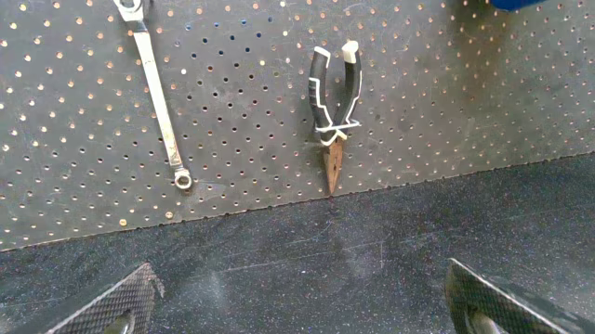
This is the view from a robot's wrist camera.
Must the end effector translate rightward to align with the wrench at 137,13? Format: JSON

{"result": false}

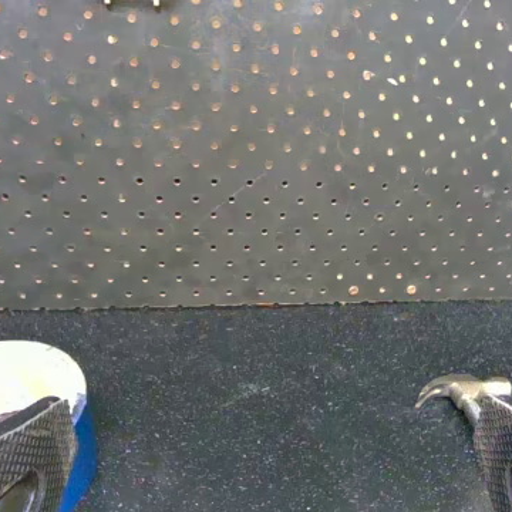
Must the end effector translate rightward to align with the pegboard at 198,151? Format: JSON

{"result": false}

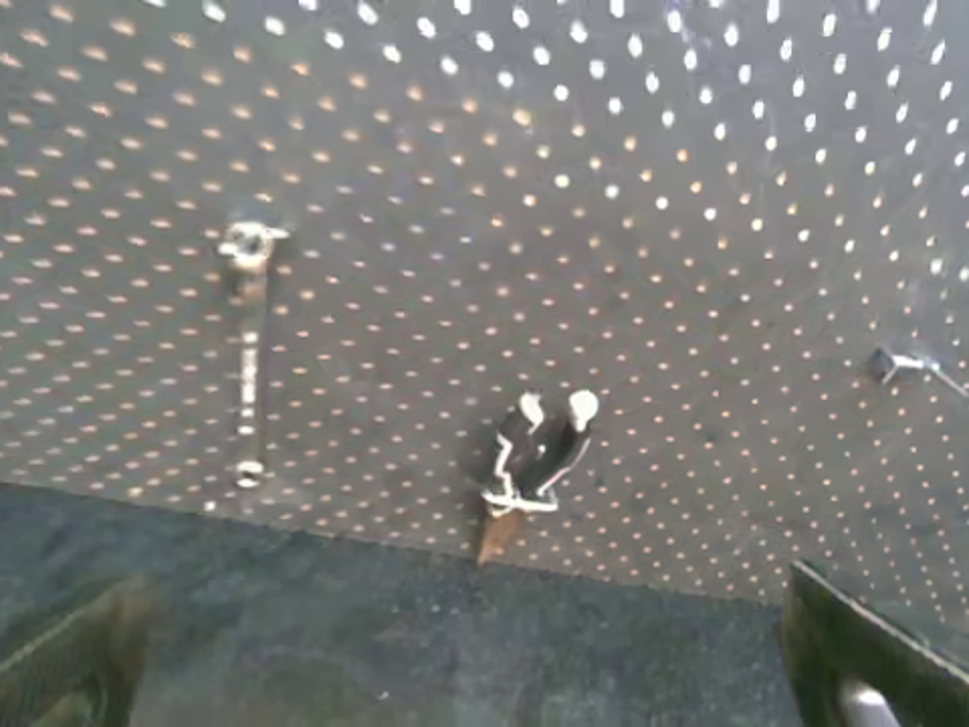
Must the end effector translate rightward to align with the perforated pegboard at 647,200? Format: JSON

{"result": true}

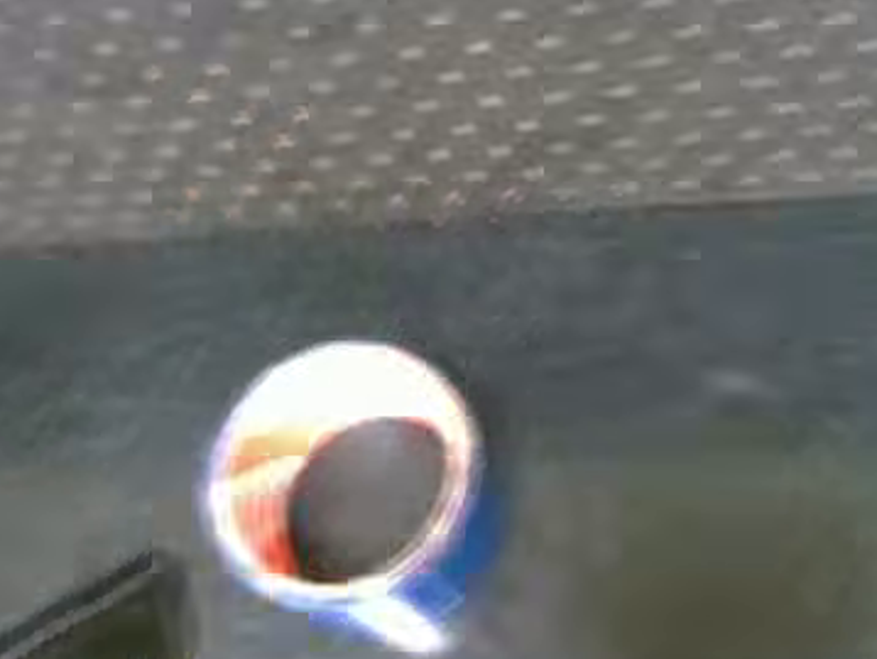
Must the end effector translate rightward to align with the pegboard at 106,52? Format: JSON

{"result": false}

